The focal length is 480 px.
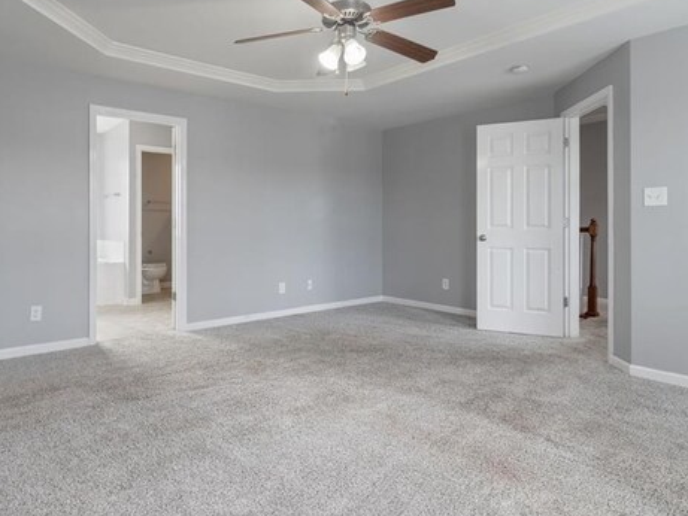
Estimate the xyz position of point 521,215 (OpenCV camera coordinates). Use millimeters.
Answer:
(1698, -405, 4821)

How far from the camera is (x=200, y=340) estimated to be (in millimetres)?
4233

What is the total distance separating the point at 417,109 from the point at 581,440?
4.12 metres

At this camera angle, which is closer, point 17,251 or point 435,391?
point 435,391

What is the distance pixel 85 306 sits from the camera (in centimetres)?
400

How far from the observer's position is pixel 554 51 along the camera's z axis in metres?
3.78

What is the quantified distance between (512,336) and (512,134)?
1929 mm

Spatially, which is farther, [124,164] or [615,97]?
[124,164]

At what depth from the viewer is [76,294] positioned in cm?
395

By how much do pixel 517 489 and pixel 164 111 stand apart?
13.9 feet

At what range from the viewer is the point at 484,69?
419 centimetres

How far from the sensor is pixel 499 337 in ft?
15.0

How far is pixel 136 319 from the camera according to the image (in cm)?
516

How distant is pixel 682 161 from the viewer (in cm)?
327

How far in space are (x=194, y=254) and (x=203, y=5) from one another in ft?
7.85

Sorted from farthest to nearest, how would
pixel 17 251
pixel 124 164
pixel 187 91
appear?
pixel 124 164, pixel 187 91, pixel 17 251

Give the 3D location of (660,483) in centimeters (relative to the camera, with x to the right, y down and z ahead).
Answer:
(120, 86, 191)

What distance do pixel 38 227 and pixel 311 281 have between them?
9.90 feet

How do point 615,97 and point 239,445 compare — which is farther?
point 615,97

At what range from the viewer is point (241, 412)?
254cm

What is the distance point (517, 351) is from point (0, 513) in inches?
142

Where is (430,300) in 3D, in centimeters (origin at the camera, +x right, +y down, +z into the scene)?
(107, 54, 616)

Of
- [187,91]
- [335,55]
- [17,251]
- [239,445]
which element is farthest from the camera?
[187,91]
